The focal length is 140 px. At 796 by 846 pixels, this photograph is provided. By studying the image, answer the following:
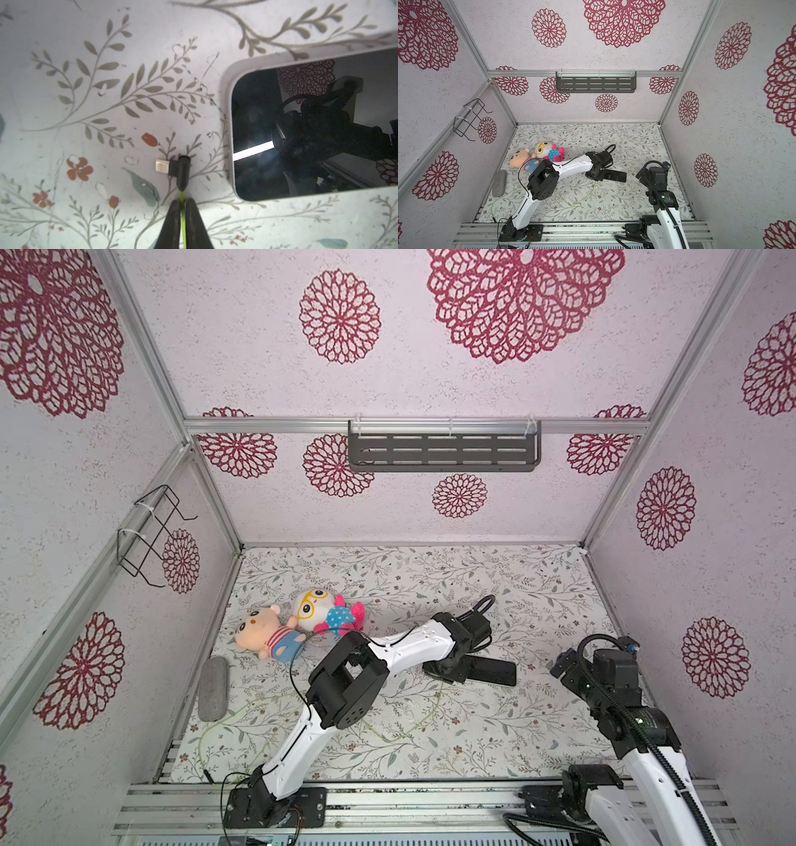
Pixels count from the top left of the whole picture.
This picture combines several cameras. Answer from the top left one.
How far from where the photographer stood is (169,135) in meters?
0.081

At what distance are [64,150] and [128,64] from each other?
6.2 centimetres

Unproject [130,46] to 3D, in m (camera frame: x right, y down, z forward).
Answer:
(-0.033, -0.035, 0.067)

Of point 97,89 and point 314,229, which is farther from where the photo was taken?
point 314,229

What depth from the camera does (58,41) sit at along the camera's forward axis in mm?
64

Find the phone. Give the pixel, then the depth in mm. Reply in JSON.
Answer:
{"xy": [302, 131], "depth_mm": 85}

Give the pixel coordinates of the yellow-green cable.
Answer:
[183,221]

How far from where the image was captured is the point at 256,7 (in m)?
0.068

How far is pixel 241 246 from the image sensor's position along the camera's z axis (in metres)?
0.108

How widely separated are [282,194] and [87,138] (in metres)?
0.122

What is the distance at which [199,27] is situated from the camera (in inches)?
2.67

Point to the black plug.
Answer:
[179,171]

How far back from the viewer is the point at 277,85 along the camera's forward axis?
78 mm

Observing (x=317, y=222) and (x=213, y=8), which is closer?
(x=213, y=8)

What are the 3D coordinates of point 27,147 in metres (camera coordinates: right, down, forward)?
(-0.102, 0.013, 0.077)

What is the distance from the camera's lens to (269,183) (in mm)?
93

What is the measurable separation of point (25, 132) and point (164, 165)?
0.082m

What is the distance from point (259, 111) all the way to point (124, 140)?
7.7 centimetres

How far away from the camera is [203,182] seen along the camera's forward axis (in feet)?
0.295

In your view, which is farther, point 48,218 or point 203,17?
point 48,218
